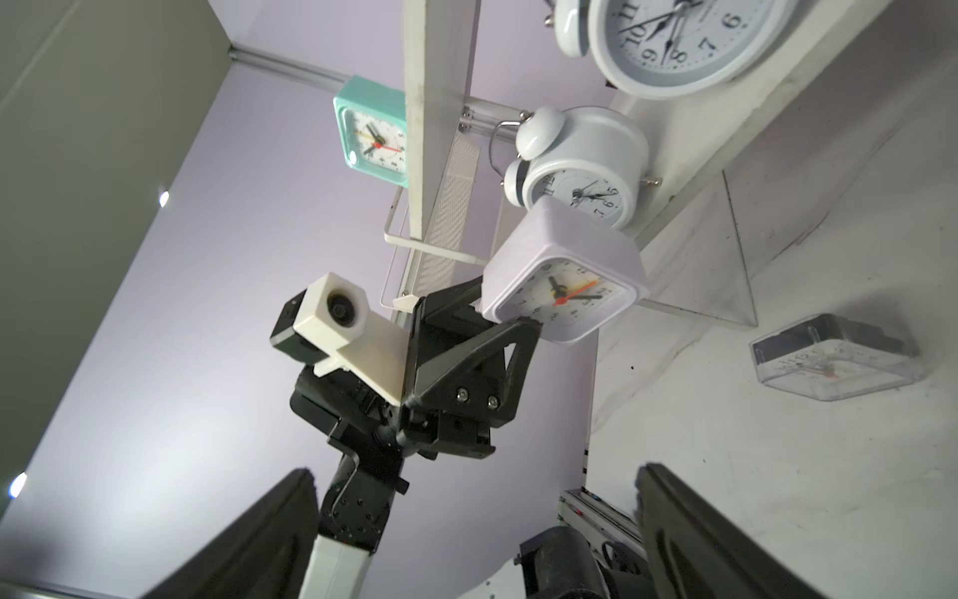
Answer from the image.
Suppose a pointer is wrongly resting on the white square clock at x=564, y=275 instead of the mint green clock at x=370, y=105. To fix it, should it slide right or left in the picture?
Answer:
left
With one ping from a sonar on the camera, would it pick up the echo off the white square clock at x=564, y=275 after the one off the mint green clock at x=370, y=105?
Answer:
no
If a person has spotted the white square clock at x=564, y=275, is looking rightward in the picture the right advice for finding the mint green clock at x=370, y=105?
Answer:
no
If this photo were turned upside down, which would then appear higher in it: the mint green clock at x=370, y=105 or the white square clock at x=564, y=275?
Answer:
the white square clock
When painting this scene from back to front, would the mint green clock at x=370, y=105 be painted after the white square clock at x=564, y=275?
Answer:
no
